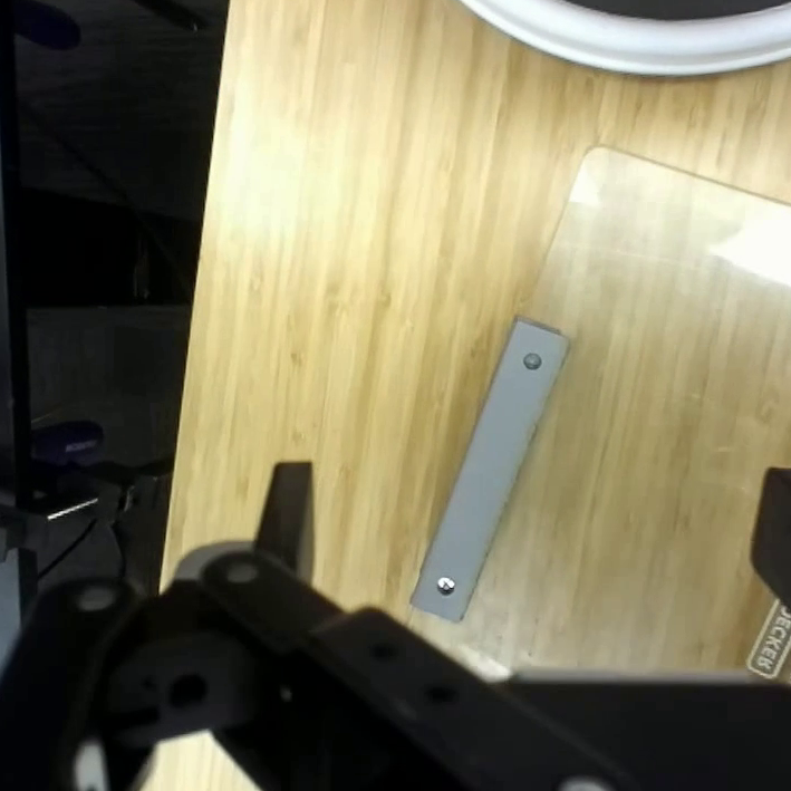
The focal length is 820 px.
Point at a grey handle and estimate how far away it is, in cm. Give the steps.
Pixel: (489, 474)
Endpoints: (434, 614), (544, 326)
Size in pixels = sqrt((544 - 434)**2 + (614 - 326)**2) = 308 px
Real size ~ 12.9 cm
Depth = focal length * real size / size in pixels = 820 * 12.9 / 308 = 34.3 cm
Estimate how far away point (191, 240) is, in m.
0.775
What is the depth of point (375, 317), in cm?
40.1
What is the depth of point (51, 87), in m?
1.183
